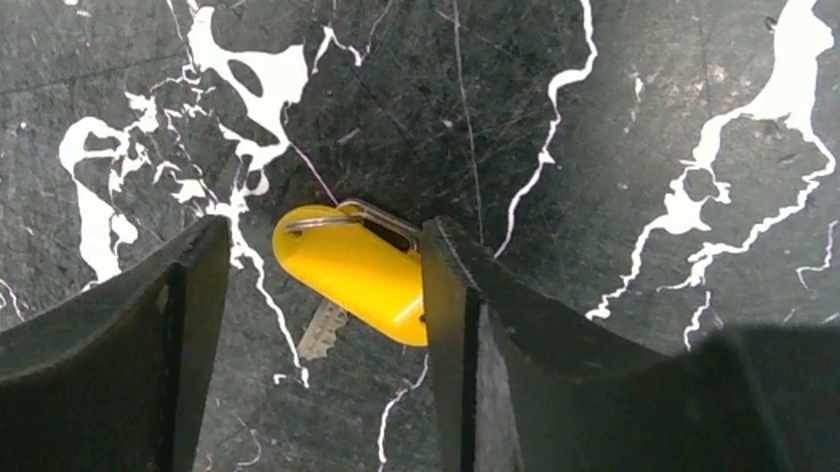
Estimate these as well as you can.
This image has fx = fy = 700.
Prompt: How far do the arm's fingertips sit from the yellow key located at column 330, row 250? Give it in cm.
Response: Around 0.9 cm to the yellow key located at column 330, row 250.

